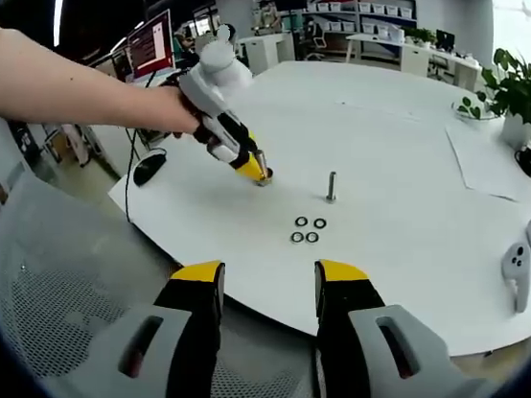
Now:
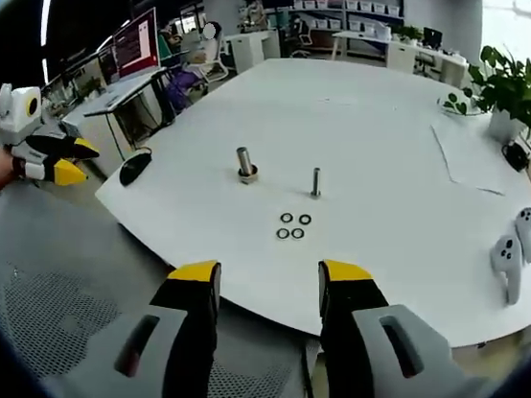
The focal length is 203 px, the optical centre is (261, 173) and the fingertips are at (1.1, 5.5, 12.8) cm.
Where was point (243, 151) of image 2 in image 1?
[260, 153]
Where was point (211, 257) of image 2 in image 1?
[216, 258]
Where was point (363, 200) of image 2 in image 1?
[378, 205]
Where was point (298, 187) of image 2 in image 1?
[314, 191]
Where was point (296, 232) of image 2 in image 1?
[310, 236]
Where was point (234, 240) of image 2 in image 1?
[247, 243]
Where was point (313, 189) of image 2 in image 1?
[329, 193]
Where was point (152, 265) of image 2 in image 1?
[166, 266]
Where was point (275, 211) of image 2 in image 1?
[290, 214]
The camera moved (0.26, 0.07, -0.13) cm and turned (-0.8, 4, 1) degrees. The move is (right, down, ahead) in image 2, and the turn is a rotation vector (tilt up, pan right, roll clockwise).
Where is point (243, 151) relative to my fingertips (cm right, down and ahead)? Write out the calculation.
Match in image 1: (260, 153)
Lens distortion: small
Corrected for the turn = (260, 153) rotated by (0.8, -4, -1) degrees = (245, 150)
Shift in x = 245 - 243 = 2 px, too small to triangulate
Depth: about 33.6 cm
Right of the camera: about -3.0 cm
Down from the camera: about -3.8 cm
Offset = (right, down, depth) - fingertips = (-3.0, -3.8, 33.6) - (1.1, 5.5, 12.8) = (-4.1, -9.3, 20.8) cm
Between the fingers? no
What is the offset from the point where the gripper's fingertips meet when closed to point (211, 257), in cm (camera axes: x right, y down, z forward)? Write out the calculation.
Match in image 1: (216, 258)
Lens distortion: small
Corrected for the turn = (216, 258) rotated by (0.8, -4, -1) degrees = (203, 257)
Shift in x = 203 - 211 = -8 px, too small to triangulate
Depth: about 27.3 cm
Right of the camera: about -7.4 cm
Down from the camera: about 12.3 cm
Offset = (right, down, depth) - fingertips = (-7.4, 12.3, 27.3) - (1.1, 5.5, 12.8) = (-8.5, 6.8, 14.5) cm
Between the fingers? no
